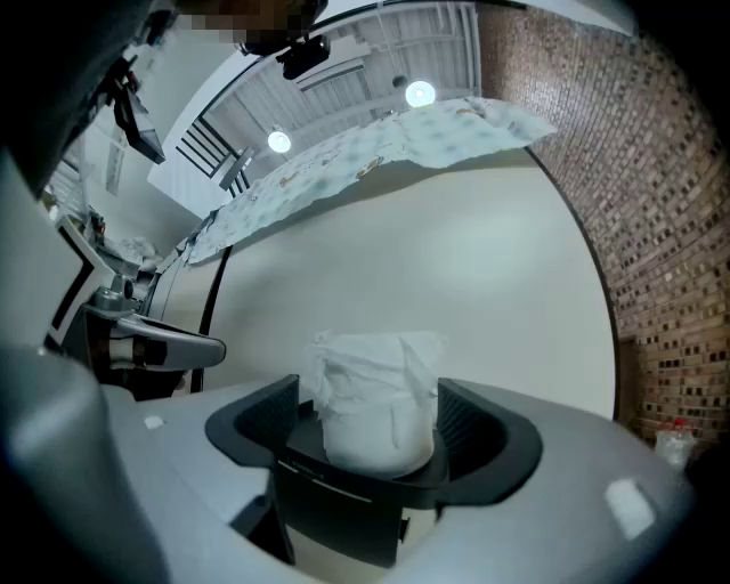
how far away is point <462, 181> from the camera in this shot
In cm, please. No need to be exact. It's about 23 centimetres away.
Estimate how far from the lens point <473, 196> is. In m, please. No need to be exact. 0.21 metres.
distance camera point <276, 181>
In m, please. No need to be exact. Point <276, 181> sits about 0.52 metres away.
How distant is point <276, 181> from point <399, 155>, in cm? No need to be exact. Close to 49 centimetres.
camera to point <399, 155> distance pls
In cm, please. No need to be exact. I'd estimate 25 centimetres.
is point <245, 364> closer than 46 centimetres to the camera Yes.
